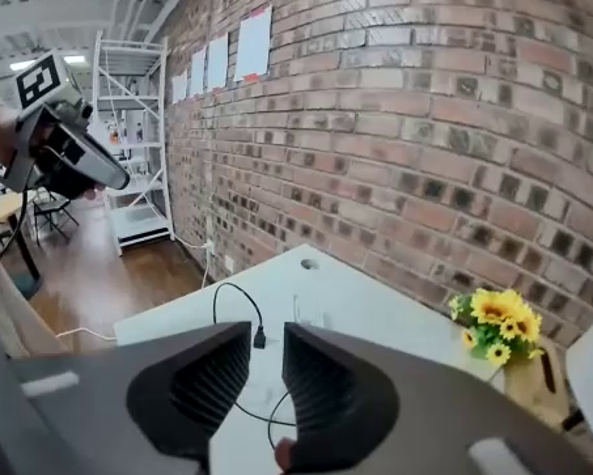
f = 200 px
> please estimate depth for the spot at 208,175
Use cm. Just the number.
105.7
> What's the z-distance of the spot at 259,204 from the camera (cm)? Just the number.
82.5
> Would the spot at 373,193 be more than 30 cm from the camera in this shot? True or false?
True
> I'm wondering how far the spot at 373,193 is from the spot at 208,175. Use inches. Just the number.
37.0
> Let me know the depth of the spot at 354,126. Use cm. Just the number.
48.5
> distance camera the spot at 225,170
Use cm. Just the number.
92.9
